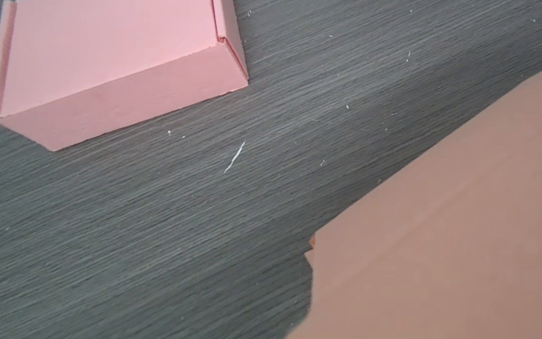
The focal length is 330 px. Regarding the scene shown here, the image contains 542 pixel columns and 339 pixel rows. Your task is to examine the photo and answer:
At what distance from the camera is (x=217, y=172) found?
24.2 cm

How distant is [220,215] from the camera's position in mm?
229

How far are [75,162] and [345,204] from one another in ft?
0.658

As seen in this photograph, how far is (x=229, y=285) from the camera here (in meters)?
0.210

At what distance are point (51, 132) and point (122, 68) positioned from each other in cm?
7.1

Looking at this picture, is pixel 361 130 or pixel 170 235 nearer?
pixel 361 130

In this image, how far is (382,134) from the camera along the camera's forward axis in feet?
0.687

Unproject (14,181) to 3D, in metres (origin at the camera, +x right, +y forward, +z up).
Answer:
(-0.174, 0.296, -0.007)

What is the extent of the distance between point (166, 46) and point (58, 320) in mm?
168

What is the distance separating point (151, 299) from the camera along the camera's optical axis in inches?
8.85

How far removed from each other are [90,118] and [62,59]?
38 millimetres

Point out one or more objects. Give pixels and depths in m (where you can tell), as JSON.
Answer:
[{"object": "paper box", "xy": [515, 235]}, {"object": "closed pink box", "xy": [117, 43], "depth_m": 0.255}]

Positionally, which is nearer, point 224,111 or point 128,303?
point 128,303

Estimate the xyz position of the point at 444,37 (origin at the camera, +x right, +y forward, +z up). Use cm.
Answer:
(12.8, 22.0, 9.2)

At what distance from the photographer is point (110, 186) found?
0.267 meters

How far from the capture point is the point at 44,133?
0.276 meters

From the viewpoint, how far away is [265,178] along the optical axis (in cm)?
22.8
